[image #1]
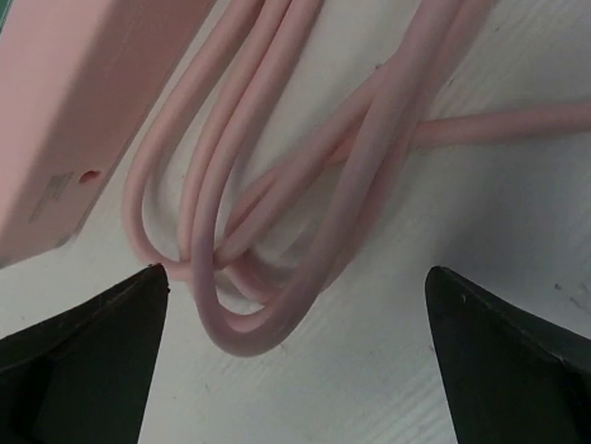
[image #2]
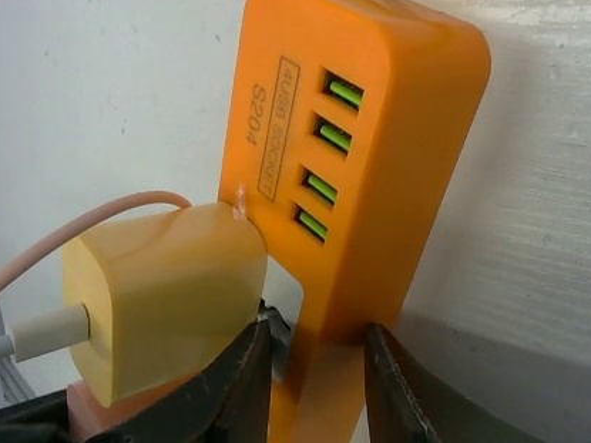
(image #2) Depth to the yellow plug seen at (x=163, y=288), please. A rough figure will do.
13 centimeters
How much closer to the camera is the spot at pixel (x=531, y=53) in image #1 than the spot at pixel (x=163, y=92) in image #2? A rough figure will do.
11 centimeters
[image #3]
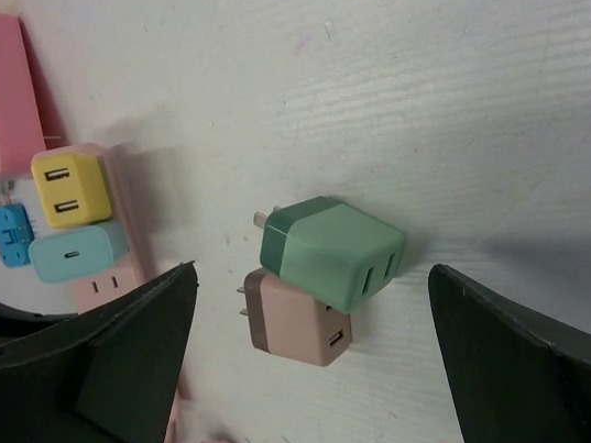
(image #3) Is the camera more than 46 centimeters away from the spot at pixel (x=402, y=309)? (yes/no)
no
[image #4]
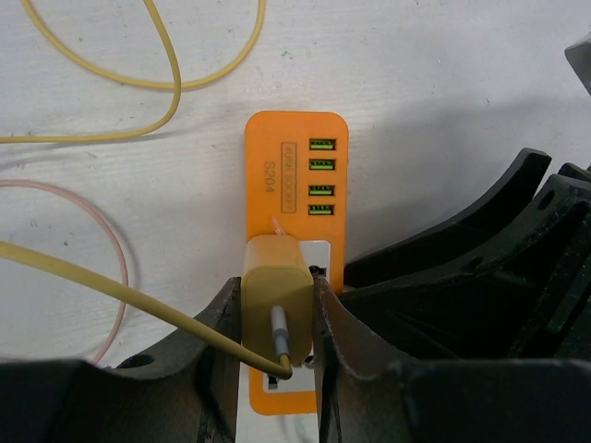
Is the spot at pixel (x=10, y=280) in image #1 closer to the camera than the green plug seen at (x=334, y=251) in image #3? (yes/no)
no
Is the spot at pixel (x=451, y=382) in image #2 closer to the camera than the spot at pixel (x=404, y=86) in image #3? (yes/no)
yes
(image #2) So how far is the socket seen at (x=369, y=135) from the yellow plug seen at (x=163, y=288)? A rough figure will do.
6 centimeters
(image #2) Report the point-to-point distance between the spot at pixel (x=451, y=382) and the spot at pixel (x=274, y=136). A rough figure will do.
8 centimeters
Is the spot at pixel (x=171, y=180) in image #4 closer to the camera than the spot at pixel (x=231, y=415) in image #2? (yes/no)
no
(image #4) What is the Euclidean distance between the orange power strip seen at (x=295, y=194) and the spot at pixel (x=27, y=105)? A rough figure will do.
14 centimeters
